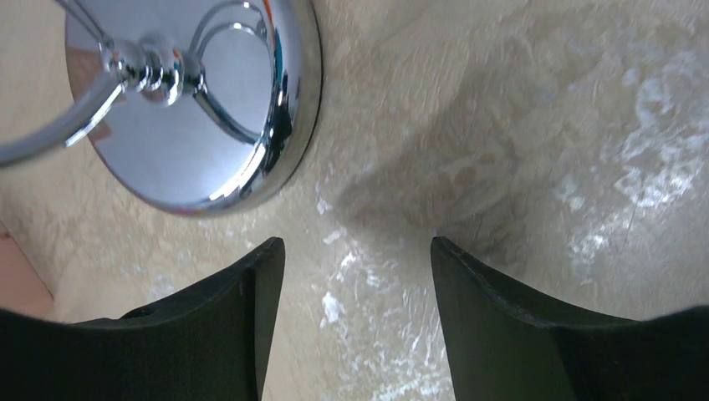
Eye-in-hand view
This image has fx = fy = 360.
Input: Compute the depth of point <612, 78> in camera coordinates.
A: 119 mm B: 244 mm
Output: A
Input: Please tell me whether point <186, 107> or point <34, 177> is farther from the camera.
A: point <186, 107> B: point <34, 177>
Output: B
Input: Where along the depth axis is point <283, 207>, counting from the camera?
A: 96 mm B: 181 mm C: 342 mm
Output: B
